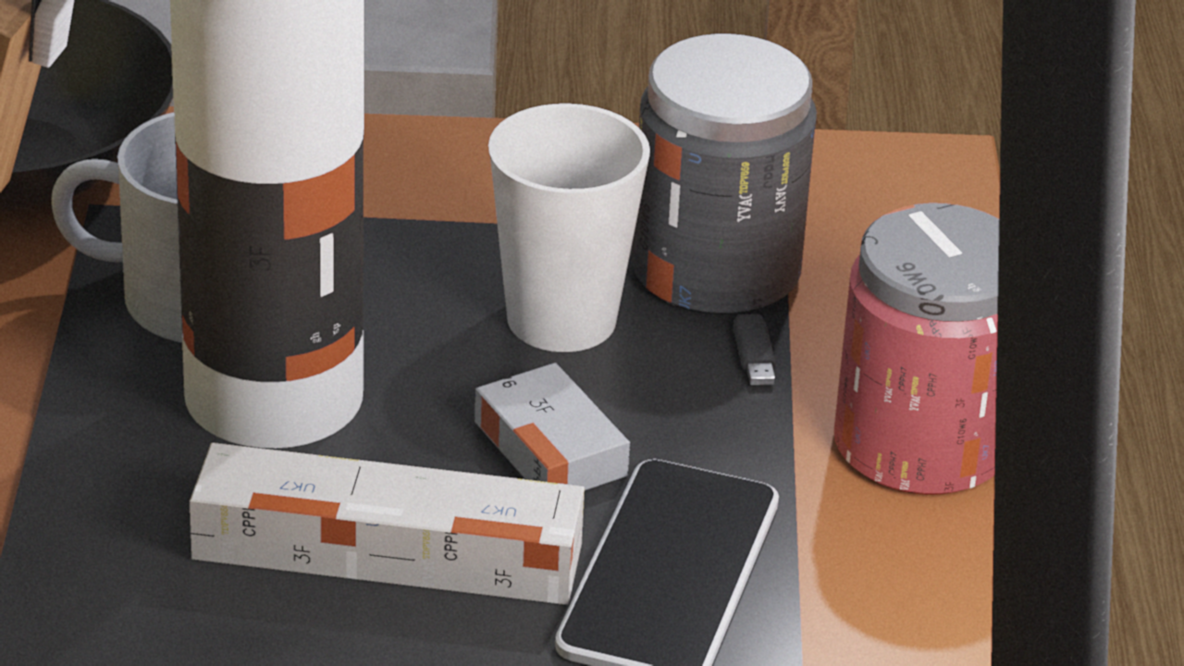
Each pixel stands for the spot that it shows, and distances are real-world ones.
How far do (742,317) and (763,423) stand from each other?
0.077 meters

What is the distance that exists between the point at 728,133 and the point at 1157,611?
1.408 metres

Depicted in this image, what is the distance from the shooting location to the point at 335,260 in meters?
1.618

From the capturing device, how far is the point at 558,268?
1701mm

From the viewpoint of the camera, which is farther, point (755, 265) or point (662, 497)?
point (755, 265)

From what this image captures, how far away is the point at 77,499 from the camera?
163.0 cm

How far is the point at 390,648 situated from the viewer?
5.098ft

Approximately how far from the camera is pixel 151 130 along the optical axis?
1739 mm

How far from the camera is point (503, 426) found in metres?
1.660

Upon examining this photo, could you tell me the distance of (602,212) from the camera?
168.1 cm

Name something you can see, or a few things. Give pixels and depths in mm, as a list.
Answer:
- jar [921, 351]: 1605 mm
- box [551, 429]: 1652 mm

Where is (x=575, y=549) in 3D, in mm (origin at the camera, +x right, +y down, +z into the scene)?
(-7, 100, 1590)

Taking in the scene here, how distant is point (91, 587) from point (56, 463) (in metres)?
0.094

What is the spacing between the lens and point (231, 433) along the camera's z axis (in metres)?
1.666

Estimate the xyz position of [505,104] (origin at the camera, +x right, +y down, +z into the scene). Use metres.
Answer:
(-0.091, -0.240, 3.609)

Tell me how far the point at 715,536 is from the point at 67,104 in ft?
1.618

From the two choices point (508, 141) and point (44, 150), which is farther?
point (44, 150)
